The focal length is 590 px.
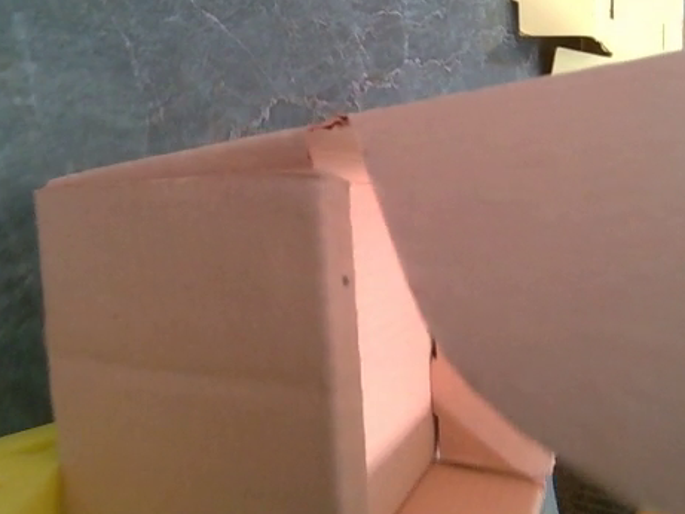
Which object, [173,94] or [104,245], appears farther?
[173,94]

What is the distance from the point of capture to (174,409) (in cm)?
6.4

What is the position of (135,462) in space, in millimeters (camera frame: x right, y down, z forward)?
(-23, 23, 67)

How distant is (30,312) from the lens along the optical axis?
0.325 ft

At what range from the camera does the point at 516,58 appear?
26.9 cm

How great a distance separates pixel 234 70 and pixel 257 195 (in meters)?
0.086

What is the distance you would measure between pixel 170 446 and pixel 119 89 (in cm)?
7.4

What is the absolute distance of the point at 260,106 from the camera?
5.50 inches

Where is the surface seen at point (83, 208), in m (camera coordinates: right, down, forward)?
(-0.028, -0.005, 0.064)

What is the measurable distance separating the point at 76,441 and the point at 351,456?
0.111 ft

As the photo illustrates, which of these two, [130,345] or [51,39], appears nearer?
[130,345]

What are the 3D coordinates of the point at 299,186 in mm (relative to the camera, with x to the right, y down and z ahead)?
(-4, -7, 55)

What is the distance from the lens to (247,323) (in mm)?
59

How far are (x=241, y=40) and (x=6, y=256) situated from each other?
7.1 cm

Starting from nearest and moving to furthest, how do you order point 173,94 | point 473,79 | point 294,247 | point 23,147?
point 294,247 → point 23,147 → point 173,94 → point 473,79

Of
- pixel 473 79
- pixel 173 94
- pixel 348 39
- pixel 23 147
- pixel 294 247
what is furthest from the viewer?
pixel 473 79

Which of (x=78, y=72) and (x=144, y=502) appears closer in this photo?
(x=144, y=502)

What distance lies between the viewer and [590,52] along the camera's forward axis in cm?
30.1

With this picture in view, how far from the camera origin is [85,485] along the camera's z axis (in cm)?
7.0

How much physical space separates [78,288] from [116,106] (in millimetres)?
57

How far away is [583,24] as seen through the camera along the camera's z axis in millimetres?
266

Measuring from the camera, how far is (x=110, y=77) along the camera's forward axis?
4.27 inches

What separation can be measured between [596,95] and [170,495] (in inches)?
2.34
